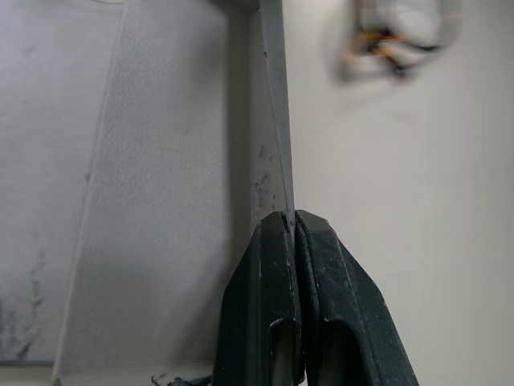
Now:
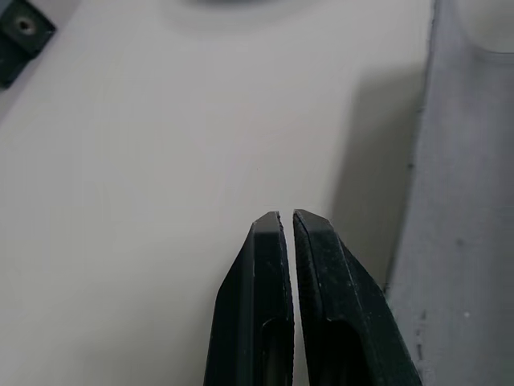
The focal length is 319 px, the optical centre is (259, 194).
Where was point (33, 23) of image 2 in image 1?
out of view
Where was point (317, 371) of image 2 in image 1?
on the gripper
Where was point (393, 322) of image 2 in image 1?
on the gripper
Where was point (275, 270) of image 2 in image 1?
on the gripper
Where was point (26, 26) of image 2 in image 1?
out of view
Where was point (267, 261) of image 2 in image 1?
on the gripper
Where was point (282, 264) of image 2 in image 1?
on the gripper
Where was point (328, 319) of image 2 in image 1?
on the gripper
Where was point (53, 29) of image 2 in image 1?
out of view
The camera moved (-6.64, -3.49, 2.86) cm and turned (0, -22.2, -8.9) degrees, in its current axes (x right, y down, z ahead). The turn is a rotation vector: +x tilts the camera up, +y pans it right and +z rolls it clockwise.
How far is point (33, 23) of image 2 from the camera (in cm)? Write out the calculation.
In image 1: out of view, so can't triangulate
Estimated depth ≈ 30.2 cm
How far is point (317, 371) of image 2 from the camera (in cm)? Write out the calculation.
In image 1: it moves with the camera, so can't triangulate
Estimated depth ≈ 6.5 cm
